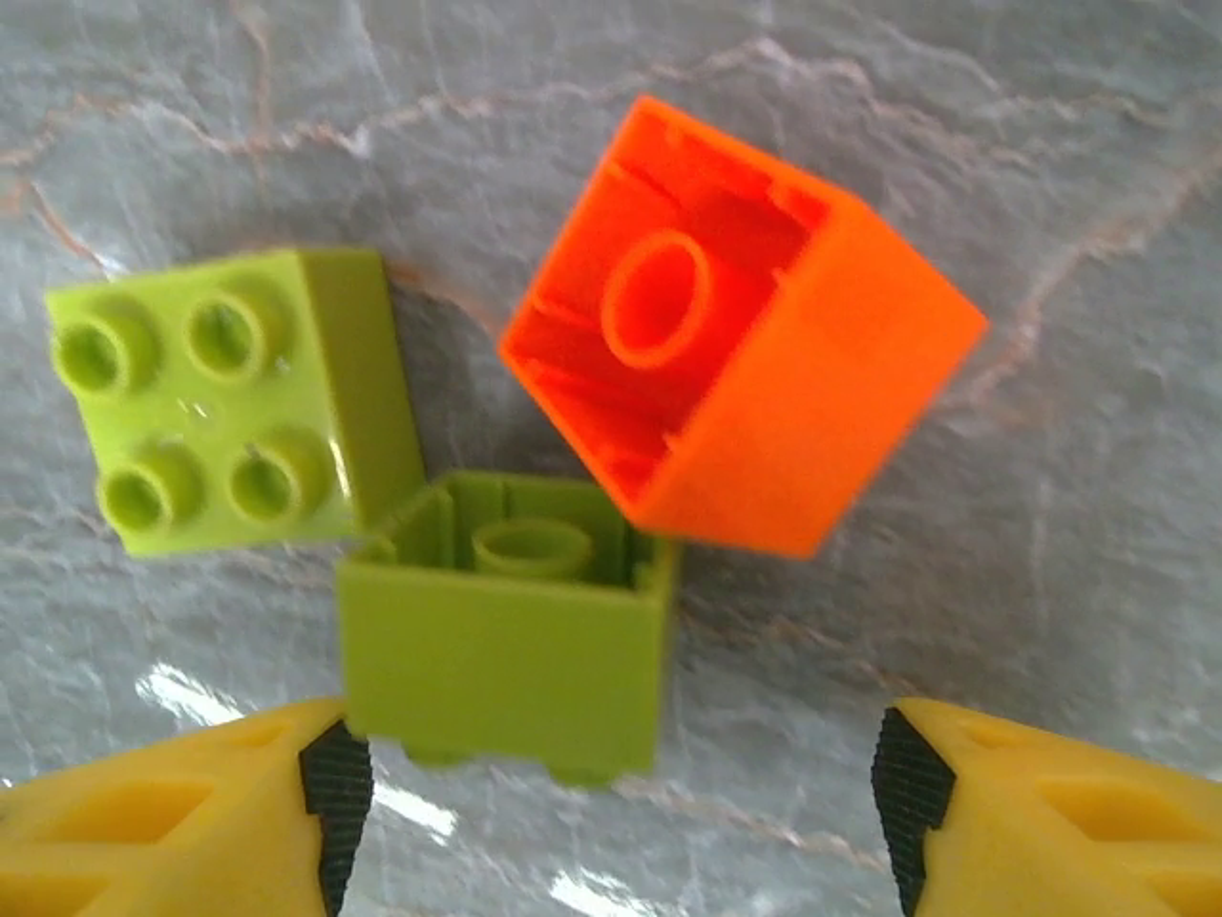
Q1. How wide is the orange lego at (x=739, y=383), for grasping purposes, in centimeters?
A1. 4.2 cm

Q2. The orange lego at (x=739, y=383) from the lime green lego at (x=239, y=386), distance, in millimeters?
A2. 54 mm

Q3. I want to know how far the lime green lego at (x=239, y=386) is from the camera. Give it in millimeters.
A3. 80 mm

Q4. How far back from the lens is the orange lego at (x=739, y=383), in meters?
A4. 0.062 m

